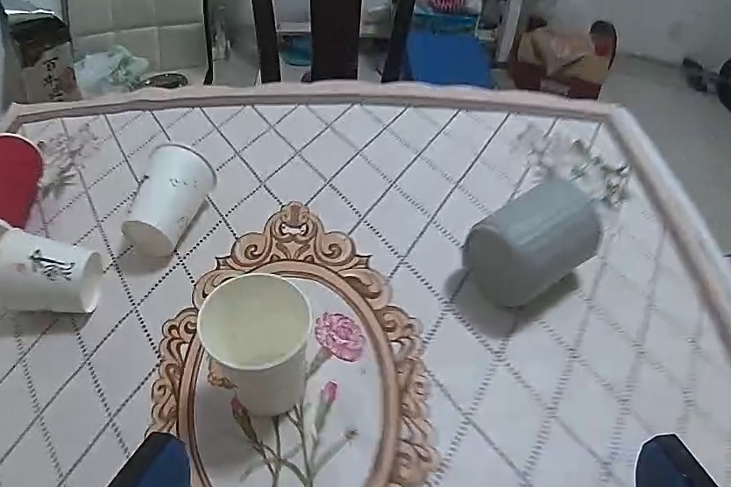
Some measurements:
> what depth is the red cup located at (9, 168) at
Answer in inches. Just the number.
17
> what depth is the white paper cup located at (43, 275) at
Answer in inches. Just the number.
14
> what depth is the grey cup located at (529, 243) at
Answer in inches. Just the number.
16
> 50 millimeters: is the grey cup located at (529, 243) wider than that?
yep
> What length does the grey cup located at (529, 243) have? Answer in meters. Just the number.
0.12
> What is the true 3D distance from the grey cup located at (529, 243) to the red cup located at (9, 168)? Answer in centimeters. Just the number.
50
